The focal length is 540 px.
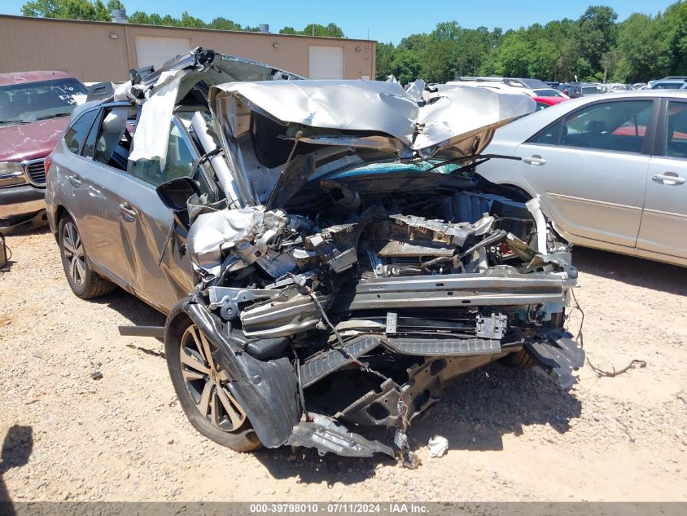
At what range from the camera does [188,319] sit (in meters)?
3.05

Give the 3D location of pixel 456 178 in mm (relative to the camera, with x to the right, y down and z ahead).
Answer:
(817, -572, 3917)

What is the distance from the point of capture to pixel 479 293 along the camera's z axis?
2.69m

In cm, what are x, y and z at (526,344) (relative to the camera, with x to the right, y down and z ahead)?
(103, 49, 305)

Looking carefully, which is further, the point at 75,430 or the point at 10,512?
the point at 75,430

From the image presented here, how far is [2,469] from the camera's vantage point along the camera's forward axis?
2.93 meters

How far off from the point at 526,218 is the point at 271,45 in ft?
99.2

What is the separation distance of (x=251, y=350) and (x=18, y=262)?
16.3ft

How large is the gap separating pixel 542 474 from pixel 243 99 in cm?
251

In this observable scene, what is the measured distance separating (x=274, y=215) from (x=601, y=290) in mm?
3600

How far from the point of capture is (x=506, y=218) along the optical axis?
3540mm

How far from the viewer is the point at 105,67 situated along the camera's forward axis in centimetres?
2668

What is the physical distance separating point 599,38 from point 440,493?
84.1 metres

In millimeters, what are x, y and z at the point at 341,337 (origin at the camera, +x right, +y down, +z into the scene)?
(-11, 414, 2834)

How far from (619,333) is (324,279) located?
2.73m

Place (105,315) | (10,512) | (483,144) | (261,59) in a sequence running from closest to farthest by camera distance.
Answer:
1. (10,512)
2. (483,144)
3. (105,315)
4. (261,59)

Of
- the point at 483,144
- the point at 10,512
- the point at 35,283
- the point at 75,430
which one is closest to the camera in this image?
the point at 10,512

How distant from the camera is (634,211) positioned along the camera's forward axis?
499 cm

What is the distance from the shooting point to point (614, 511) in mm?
2569

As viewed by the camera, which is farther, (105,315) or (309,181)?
(105,315)

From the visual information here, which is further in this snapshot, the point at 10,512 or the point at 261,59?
the point at 261,59

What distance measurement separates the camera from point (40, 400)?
353cm

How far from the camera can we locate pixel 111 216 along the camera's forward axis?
4.01 meters
